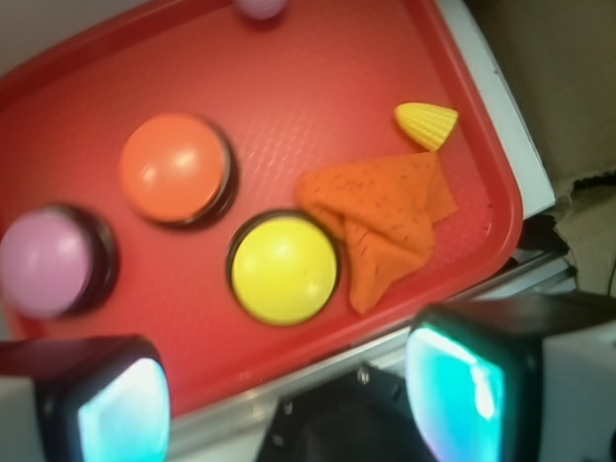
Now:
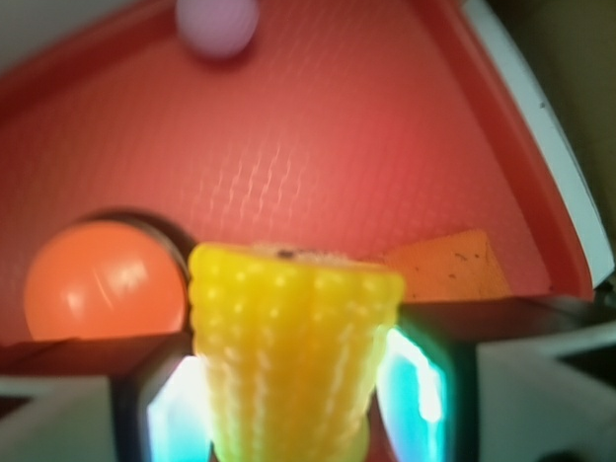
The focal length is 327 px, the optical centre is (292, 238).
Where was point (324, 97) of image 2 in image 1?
[328, 53]
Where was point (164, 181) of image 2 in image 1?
[214, 100]
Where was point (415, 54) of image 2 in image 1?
[396, 29]
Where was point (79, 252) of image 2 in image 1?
[160, 131]
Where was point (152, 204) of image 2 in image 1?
[205, 115]
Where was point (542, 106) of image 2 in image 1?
[495, 72]
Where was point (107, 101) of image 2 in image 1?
[181, 46]
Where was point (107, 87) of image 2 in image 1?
[182, 37]
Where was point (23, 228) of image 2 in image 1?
[117, 124]
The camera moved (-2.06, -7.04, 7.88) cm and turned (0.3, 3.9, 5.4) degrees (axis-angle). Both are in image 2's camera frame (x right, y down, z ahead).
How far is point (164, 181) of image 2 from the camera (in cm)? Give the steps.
Match in image 1: (214, 100)
Lens distortion: small
Corrected for the turn = (214, 100) rotated by (-0.3, -3.9, -5.4) degrees = (177, 108)
Disparity in y = 108 - 181 = -73 px
Pixels from centre = 108 - 238 = -130 px
Depth = (focal length * move down - pixels from centre * move ahead) / disparity = (327 * (-7.04) - (-130) * 7.88) / (-73) = (-2302.08 - (-1024.4)) / (-73) = -1277.68 / (-73) = 17.5 cm
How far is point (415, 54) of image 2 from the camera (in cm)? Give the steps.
Match in image 1: (396, 29)
Lens distortion: too large to triangulate
Estimated depth ~ 18.6 cm
